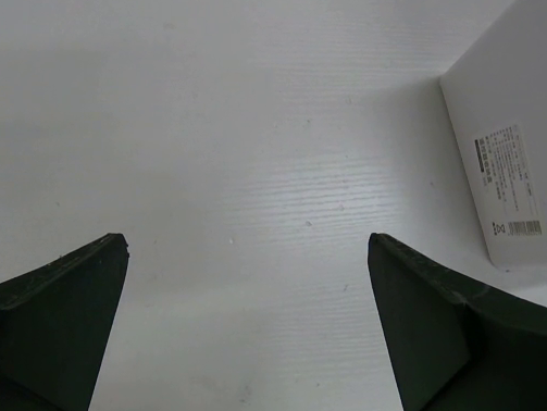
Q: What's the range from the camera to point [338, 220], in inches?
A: 10.6 in
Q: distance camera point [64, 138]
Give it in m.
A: 0.254 m
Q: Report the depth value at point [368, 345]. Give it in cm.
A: 25.7 cm
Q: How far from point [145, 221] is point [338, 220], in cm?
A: 11.9 cm
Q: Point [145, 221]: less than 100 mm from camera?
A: no
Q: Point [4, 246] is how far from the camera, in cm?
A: 23.7 cm
